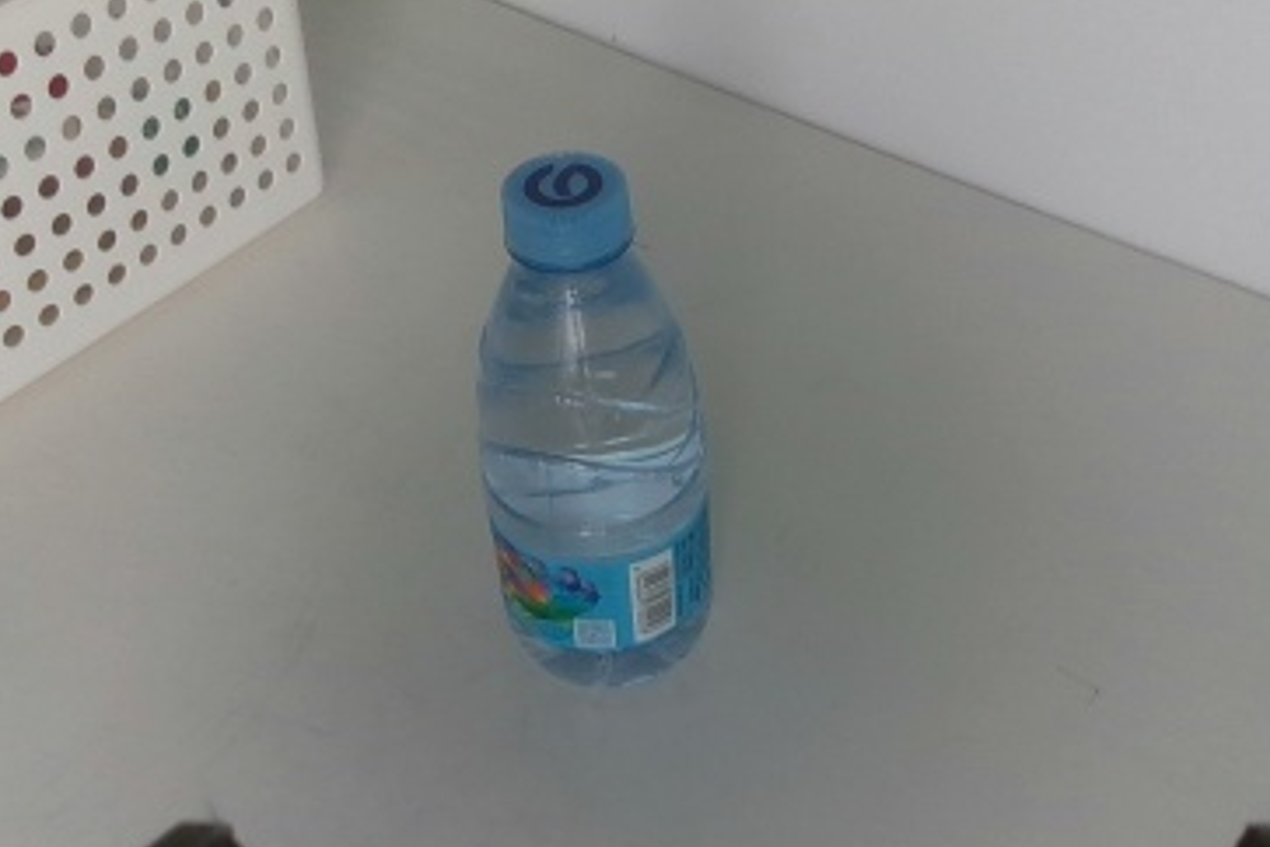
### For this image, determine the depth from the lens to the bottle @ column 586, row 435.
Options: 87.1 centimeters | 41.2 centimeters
41.2 centimeters

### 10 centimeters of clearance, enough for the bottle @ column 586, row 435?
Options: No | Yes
Yes

